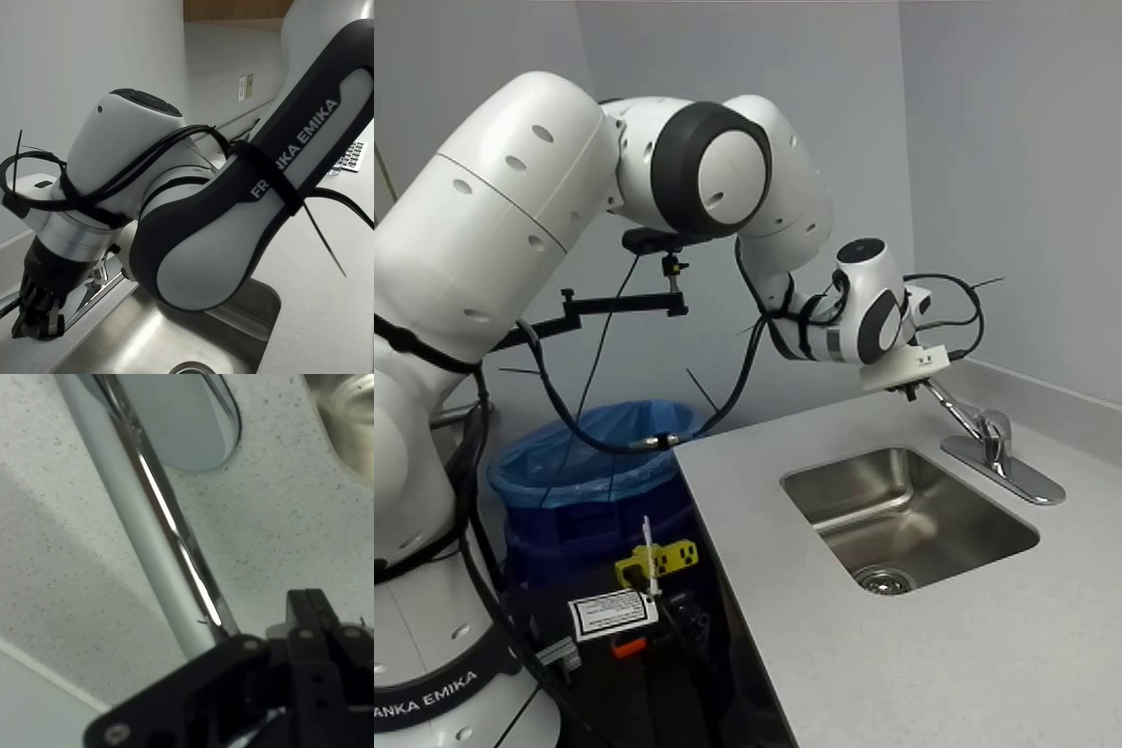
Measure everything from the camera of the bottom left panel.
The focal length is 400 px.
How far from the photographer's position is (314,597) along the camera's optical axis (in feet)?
0.501

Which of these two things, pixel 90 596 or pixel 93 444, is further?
pixel 90 596

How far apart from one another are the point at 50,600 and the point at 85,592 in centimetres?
3.1

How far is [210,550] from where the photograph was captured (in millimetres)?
300

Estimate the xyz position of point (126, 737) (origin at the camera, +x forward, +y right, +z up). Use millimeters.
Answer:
(86, -13, -37)

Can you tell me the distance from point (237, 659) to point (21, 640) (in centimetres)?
20.8

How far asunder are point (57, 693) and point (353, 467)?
0.839 feet

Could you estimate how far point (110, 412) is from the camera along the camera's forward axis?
0.138 m

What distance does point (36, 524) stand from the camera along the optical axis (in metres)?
0.300

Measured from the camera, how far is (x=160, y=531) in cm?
13.9

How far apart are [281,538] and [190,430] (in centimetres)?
9.7

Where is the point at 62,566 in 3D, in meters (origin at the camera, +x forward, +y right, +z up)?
(0.311, -0.092, -0.004)

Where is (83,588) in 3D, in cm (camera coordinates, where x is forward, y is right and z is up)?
(32.2, -7.9, -2.2)

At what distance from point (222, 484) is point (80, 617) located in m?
0.151

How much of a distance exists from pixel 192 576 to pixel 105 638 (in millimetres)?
206

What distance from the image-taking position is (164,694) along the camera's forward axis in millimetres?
99

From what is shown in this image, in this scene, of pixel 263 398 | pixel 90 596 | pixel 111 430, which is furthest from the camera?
pixel 90 596

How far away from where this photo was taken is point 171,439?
0.228 m

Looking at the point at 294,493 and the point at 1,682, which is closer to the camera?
the point at 294,493

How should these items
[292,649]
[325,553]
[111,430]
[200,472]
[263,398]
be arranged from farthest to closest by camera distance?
1. [325,553]
2. [200,472]
3. [263,398]
4. [111,430]
5. [292,649]

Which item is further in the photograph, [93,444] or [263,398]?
[263,398]

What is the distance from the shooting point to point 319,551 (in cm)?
26.8

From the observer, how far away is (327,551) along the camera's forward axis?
26.7 centimetres
